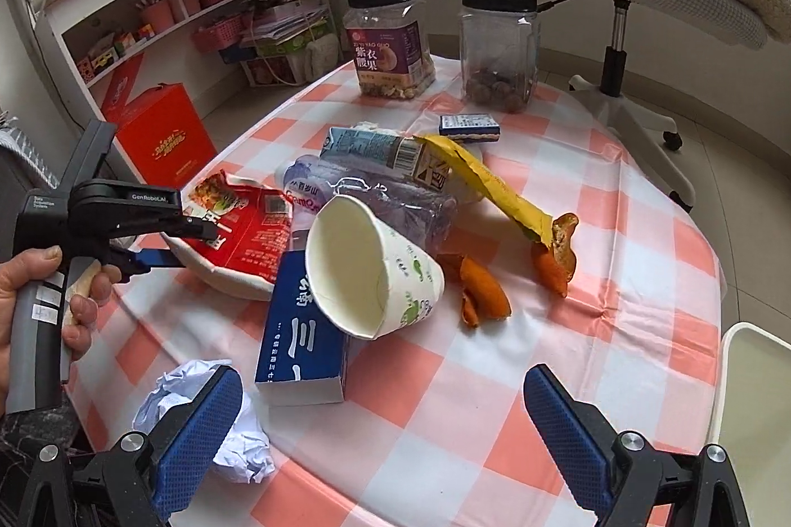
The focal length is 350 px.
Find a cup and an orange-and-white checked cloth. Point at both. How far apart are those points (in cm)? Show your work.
Cup: pixel (373, 283), depth ≈ 18.8 cm
Orange-and-white checked cloth: pixel (414, 509), depth ≈ 17.3 cm
Gap in the image plane ≈ 13.8 cm
Depth gap = 18.8 - 17.3 = 1.5 cm
Straight-line distance = √(gap in the image plane² + depth gap²) = √(13.8² + 1.5²) = 13.9 cm
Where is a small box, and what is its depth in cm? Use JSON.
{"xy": [301, 364], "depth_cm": 19.9}
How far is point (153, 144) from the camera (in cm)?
77.5
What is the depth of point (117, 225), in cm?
18.9
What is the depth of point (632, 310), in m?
0.219
